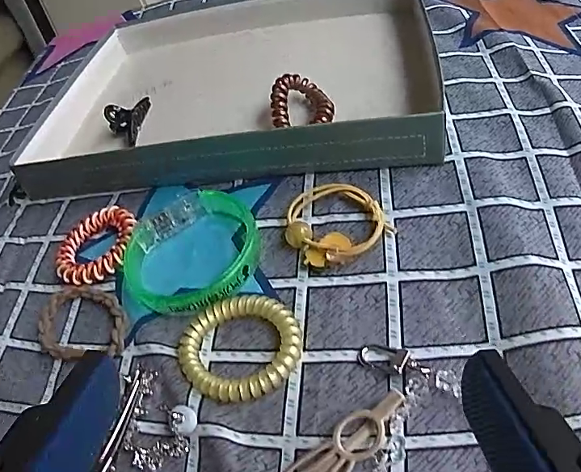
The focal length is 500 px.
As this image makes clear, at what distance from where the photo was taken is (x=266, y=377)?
202 mm

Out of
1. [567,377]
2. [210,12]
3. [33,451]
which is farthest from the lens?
[210,12]

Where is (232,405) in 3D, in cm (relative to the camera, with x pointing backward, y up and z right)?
(-20.3, -7.2, -2.5)

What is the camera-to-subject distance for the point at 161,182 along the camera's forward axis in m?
0.305

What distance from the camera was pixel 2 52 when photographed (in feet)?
3.331

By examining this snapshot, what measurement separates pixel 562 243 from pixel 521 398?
159 millimetres

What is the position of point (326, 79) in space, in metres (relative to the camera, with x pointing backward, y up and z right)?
(-0.347, 0.113, 0.026)

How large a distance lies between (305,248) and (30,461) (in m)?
0.186

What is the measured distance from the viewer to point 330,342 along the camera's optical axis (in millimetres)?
214

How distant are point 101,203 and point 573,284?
0.926ft

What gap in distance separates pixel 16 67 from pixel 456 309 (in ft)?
4.163

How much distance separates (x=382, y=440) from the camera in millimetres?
174

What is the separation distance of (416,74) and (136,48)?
0.284 metres

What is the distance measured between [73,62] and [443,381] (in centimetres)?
50.4

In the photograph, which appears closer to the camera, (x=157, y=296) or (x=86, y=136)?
(x=157, y=296)

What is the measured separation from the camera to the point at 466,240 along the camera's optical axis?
0.757ft

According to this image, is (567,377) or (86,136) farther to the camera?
(86,136)

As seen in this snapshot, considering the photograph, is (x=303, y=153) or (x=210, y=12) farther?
(x=210, y=12)

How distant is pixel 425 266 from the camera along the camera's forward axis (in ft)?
0.751

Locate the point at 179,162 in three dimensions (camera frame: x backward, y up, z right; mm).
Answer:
(-288, 44, -66)

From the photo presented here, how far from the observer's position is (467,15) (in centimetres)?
37.0

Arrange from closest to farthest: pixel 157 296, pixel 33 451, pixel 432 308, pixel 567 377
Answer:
pixel 33 451, pixel 567 377, pixel 432 308, pixel 157 296

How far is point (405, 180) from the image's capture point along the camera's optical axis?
267mm
